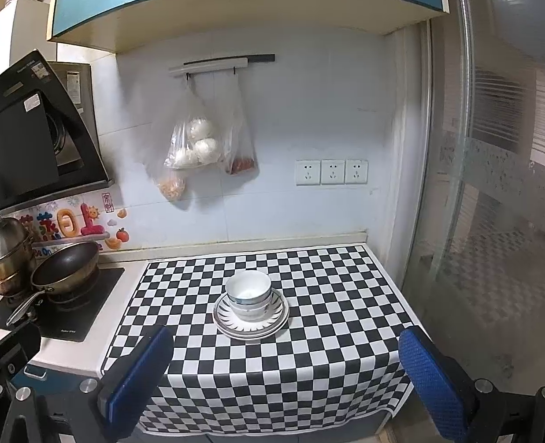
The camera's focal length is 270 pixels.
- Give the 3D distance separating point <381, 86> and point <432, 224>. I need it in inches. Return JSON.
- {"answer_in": 19.7}
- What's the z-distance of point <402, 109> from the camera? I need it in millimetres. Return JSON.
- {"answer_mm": 737}
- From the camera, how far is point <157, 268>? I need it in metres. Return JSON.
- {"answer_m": 0.961}
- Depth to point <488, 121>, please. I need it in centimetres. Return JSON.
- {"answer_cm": 46.0}
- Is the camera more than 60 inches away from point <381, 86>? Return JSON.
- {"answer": false}
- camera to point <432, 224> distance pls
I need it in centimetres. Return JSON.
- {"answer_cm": 75.3}
